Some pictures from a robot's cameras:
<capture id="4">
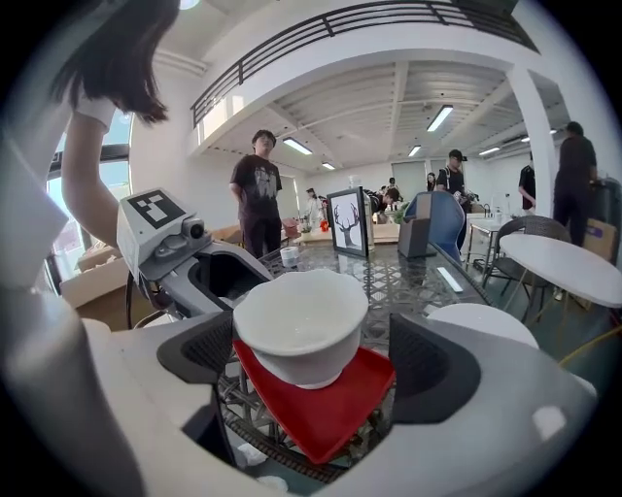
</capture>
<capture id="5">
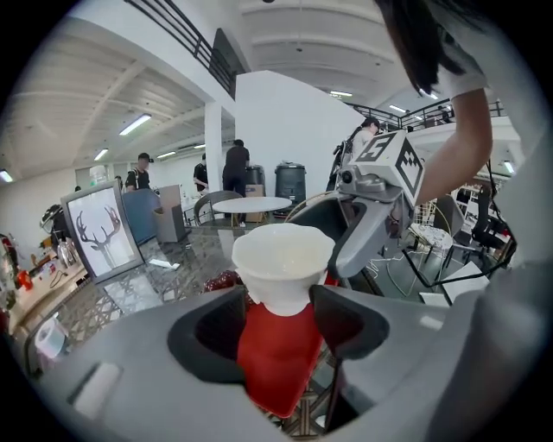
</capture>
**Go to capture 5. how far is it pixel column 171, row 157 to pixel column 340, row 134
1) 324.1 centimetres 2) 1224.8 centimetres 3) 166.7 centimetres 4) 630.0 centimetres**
4)

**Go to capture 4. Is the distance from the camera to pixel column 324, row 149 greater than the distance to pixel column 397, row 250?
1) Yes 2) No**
1)

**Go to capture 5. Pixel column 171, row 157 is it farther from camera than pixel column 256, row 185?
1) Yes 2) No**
1)

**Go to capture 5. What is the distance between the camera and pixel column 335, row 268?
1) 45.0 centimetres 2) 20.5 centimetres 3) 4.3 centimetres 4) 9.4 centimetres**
4)

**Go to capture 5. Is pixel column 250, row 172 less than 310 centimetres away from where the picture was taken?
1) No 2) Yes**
2)

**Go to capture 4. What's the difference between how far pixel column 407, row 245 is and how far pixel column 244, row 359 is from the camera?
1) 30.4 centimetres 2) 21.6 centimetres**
2)

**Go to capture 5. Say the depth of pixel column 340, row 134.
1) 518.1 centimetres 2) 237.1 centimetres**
2)

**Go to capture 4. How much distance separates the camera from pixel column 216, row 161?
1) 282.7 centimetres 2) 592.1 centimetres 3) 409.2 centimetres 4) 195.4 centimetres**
1)

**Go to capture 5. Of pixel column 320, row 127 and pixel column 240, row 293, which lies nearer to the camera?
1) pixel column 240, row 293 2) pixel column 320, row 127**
1)

